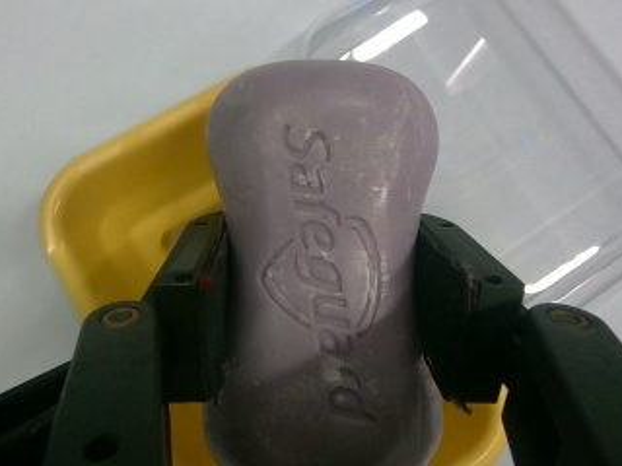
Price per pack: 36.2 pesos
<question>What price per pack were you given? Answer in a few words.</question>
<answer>36.2 pesos</answer>
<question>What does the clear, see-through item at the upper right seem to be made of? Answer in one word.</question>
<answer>Plastic</answer>
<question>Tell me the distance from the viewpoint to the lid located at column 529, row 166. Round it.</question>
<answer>16 cm</answer>
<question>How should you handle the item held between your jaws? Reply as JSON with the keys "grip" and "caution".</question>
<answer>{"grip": "gentle but steady, at the narrow middle", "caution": "it may be slippery if wet, and squeezing hard could dent it"}</answer>
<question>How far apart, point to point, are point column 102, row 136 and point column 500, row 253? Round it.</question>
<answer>15 cm</answer>
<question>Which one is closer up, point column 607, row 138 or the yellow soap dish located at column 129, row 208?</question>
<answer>the yellow soap dish located at column 129, row 208</answer>
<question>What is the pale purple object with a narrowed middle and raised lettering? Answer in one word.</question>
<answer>Soap</answer>
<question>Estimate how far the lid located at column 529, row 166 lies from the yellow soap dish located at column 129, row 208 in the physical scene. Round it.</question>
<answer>15 cm</answer>
